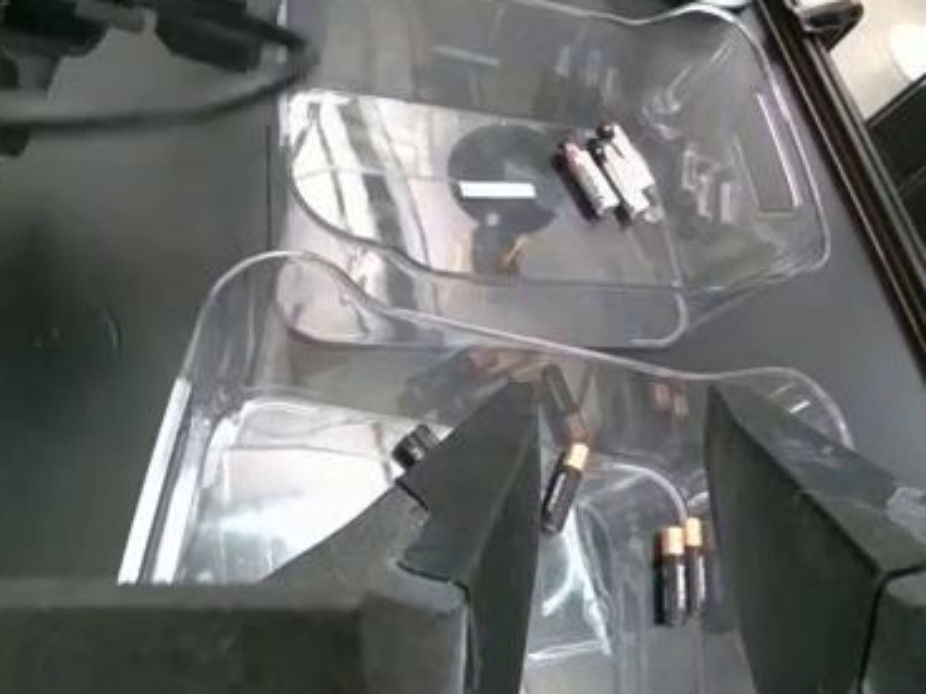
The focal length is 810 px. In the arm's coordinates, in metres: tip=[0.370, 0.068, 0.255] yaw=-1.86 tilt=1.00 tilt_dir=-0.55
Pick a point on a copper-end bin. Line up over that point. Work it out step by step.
Copper-end bin: at (267, 441)
Where the gripper would land: (324, 674)
Error right in the picture ≈ -0.038 m
Error up in the picture ≈ 0.087 m
Picture right, in the arm's axes = (cos(yaw), sin(yaw)) = (cos(-1.86), sin(-1.86)) = (-0.285, -0.958)
Picture up, in the arm's axes = (-sin(yaw), cos(yaw)) = (0.958, -0.285)
Move = error right × picture right + error up × picture up = -0.038 × (-0.285, -0.958) + 0.087 × (0.958, -0.285) = (0.094, 0.012) m
Target = tip + move = (0.370, 0.068) + (0.094, 0.012) = (0.464, 0.080) m
Distance to move = √(0.094² + 0.012²) = 0.095 m
Lined up already (within 0.02 m)? 0.095 ≥ 0.02, so no
